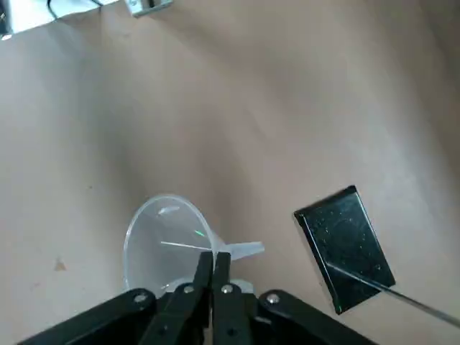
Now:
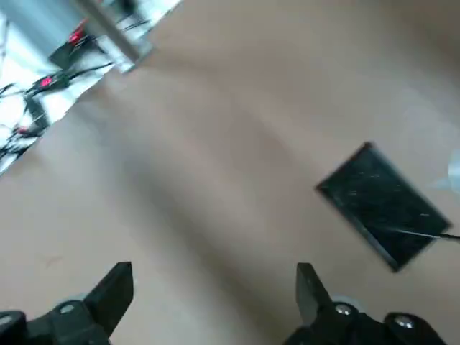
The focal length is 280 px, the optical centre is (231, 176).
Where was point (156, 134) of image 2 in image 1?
[146, 99]
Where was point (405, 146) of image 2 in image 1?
[381, 201]
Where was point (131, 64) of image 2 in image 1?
[143, 8]
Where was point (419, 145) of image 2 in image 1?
[391, 204]
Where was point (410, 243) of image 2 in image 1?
[358, 290]
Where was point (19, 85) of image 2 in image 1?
out of view
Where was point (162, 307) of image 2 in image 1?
[89, 295]
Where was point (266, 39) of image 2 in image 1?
[294, 49]
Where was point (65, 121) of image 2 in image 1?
[33, 37]
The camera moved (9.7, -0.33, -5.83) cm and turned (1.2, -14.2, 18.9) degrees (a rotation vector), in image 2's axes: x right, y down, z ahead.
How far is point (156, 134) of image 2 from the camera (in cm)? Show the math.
Match in image 1: (146, 99)
Lens distortion: small
With the camera's turn undone = (146, 99) rotated by (-1.2, 14.2, -18.9) degrees = (199, 128)
Parallax in x = 199 - 156 = 43 px
Pixels from centre = 199 - 231 = -32 px
Depth = (focal length * move right - pixels from centre * move ahead) / parallax = (280 * 9.7 - (-32) * (-5.83)) / 43 = (2716 - 186.56) / 43 = 2529.44 / 43 = 58.8 cm
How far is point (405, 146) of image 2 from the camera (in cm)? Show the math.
Match in image 1: (381, 201)
Lens distortion: small
With the camera's turn undone = (381, 201) rotated by (-1.2, 14.2, -18.9) degrees = (486, 140)
Parallax in x = 486 - 405 = 81 px
Pixels from centre = 486 - 231 = 255 px
Depth = (focal length * move right - pixels from centre * move ahead) / parallax = (280 * 9.7 - 255 * (-5.83)) / 81 = (2716 - (-1486.65)) / 81 = 4202.65 / 81 = 51.9 cm
